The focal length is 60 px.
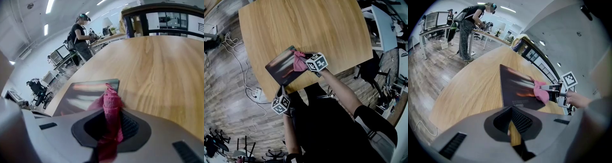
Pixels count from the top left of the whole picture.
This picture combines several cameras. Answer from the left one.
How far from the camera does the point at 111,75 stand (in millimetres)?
194

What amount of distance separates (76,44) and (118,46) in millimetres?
1133

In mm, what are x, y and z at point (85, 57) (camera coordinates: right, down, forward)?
(-373, -531, 1307)

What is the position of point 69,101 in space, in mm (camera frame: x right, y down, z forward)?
(-119, 72, 208)

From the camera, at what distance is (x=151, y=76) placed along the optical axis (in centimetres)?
11.8

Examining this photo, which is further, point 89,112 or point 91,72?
point 91,72

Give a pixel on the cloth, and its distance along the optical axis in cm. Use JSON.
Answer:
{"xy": [112, 100], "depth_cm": 8.6}

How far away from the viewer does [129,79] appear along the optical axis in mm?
147

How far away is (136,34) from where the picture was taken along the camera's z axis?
0.489 metres

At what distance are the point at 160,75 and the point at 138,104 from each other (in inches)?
3.69

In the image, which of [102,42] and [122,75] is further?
[102,42]

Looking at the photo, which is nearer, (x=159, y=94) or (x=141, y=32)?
(x=159, y=94)

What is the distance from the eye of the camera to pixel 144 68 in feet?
0.469

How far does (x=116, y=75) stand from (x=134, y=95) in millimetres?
85

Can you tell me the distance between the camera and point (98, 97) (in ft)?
0.521

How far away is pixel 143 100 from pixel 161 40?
1.257 ft

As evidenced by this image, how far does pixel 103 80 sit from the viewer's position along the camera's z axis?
19.5cm

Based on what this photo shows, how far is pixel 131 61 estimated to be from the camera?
7.50 inches
